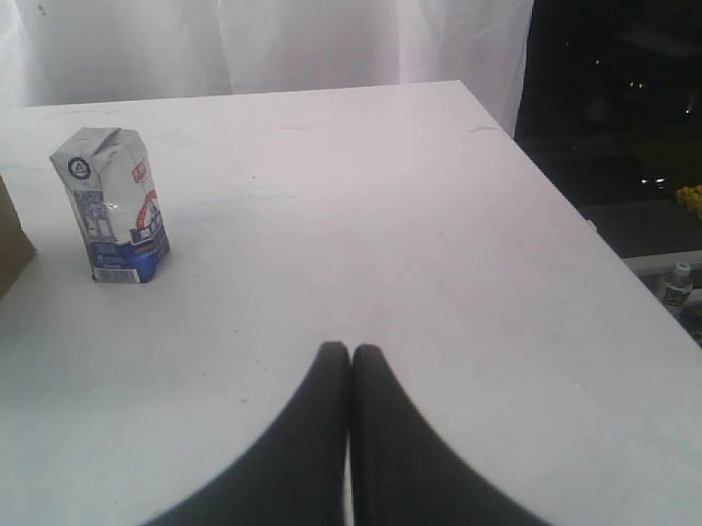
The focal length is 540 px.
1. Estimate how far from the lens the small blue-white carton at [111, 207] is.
36.3 centimetres
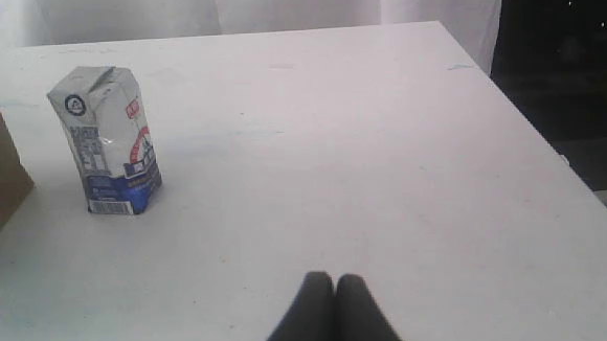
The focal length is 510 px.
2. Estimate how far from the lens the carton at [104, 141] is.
36.2 centimetres
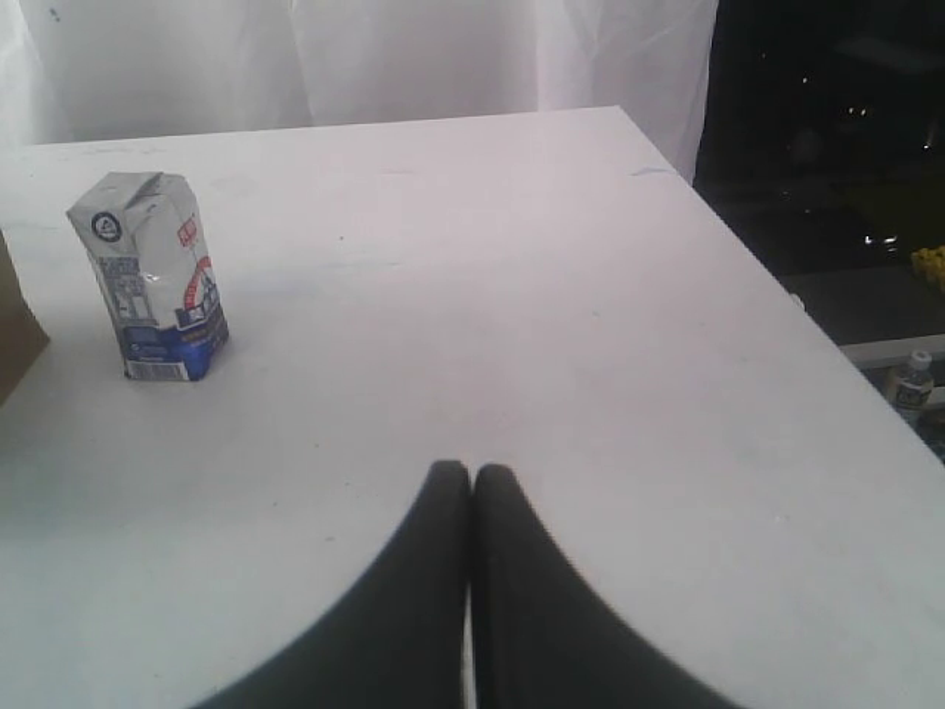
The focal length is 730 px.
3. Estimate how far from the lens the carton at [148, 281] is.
36.4 centimetres
